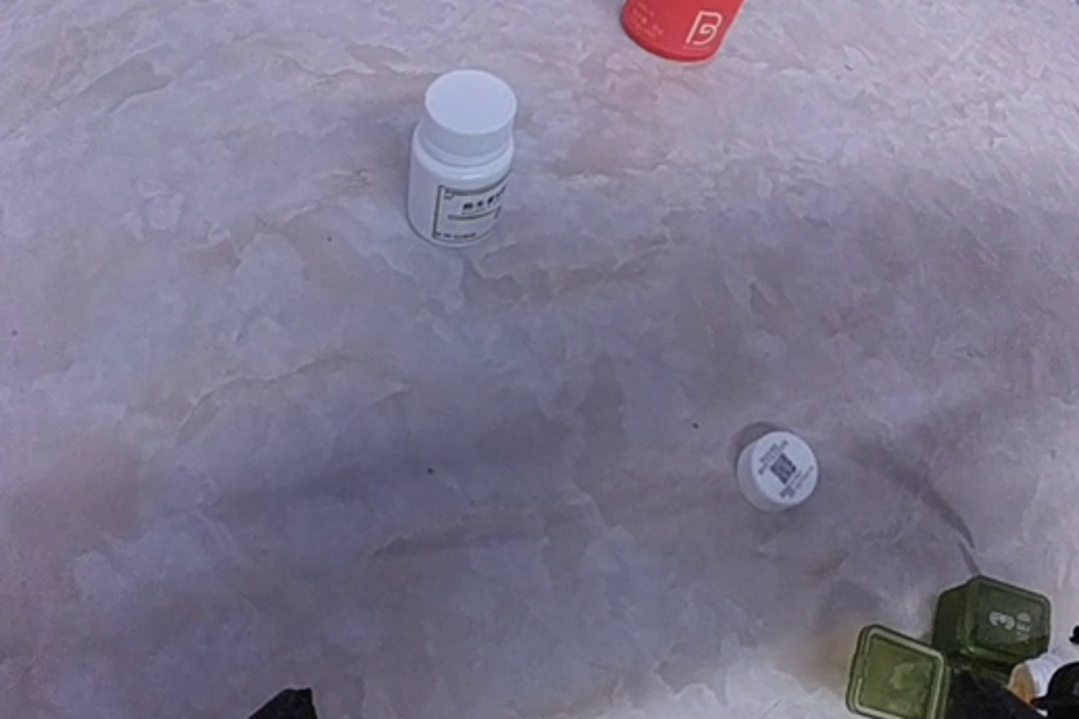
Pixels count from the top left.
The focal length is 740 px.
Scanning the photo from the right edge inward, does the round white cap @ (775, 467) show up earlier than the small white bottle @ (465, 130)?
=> yes
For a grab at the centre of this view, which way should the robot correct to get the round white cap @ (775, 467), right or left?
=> right
